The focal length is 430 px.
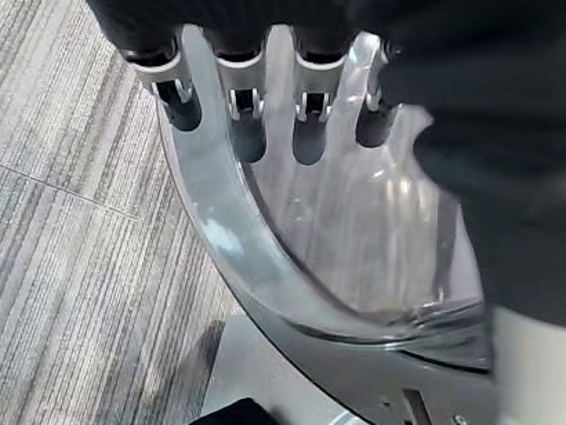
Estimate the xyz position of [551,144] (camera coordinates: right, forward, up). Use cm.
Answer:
(3.7, 6.1, 0.9)

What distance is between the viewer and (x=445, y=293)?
0.260 meters

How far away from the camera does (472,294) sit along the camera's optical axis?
9.82 inches

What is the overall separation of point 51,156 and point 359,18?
506mm

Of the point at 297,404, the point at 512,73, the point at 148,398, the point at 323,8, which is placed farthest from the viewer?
the point at 148,398

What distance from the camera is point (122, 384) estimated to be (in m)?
0.499

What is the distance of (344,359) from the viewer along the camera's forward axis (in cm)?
29.9

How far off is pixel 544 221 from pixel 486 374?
0.699 feet

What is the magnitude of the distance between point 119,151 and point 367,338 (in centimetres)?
40.9

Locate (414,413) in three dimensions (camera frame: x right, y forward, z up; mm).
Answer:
(86, 278, -131)

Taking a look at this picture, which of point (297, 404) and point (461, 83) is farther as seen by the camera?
point (297, 404)

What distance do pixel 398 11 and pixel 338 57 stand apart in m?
0.048

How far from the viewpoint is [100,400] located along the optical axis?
481 millimetres

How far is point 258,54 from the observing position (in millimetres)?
118

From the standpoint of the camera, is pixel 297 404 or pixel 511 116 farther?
pixel 297 404

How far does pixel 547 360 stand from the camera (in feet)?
0.270

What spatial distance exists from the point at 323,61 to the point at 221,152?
0.558 ft

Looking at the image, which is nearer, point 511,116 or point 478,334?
point 511,116

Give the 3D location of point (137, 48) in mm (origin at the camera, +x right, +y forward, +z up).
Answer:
(-36, 108, 40)

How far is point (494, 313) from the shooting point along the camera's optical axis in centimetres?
8.6

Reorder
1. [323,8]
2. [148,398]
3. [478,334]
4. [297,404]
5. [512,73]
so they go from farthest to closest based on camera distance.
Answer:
[148,398], [297,404], [478,334], [323,8], [512,73]

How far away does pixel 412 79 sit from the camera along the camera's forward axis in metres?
0.071

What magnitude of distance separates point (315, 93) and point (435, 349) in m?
0.193
